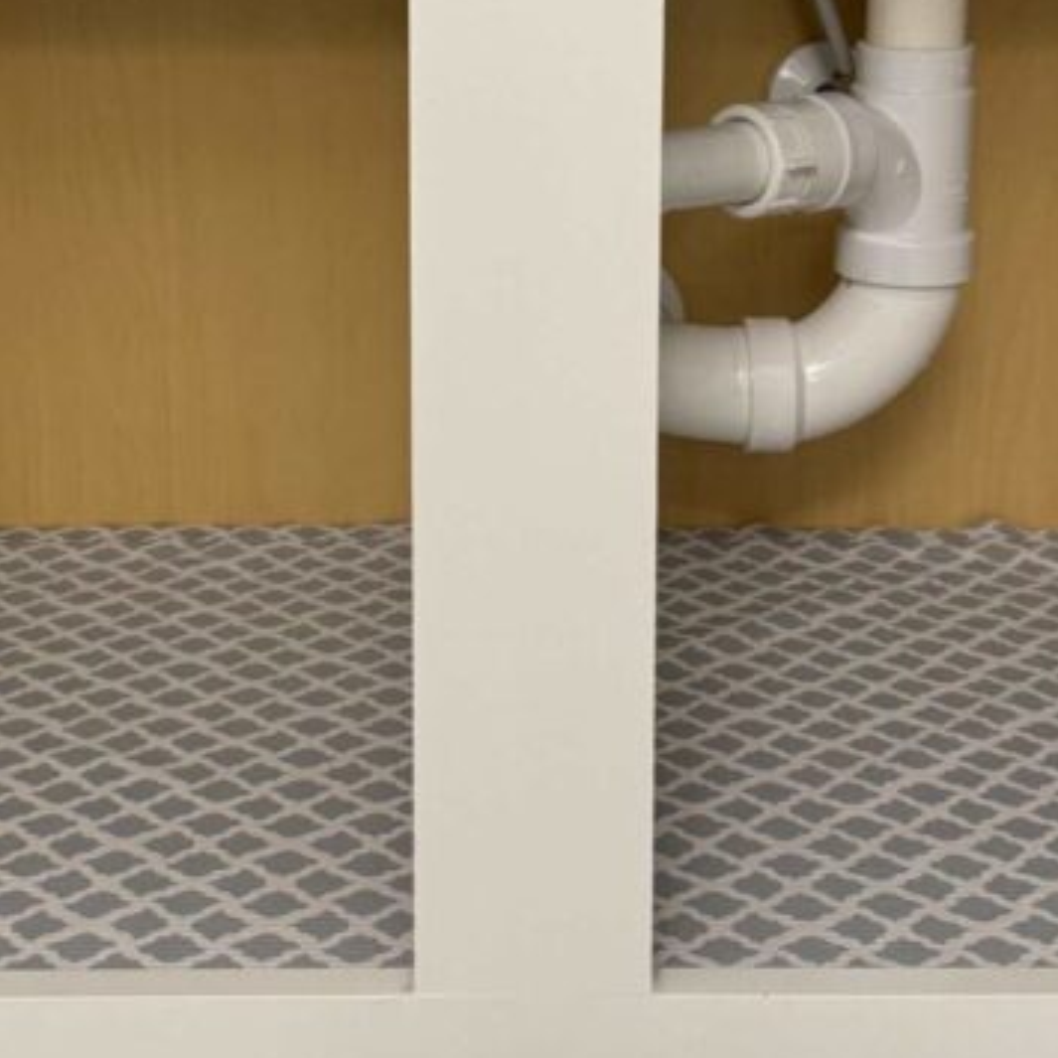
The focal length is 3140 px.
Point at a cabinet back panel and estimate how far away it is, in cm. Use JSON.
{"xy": [230, 49], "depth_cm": 148.8}
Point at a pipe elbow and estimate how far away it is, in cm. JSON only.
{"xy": [800, 365], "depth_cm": 133.3}
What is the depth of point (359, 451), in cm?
151.9
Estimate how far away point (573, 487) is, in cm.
104.7
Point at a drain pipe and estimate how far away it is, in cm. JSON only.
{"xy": [874, 114], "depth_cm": 132.7}
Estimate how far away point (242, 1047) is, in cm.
107.7
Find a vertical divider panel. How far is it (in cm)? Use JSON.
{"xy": [543, 165], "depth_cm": 103.1}
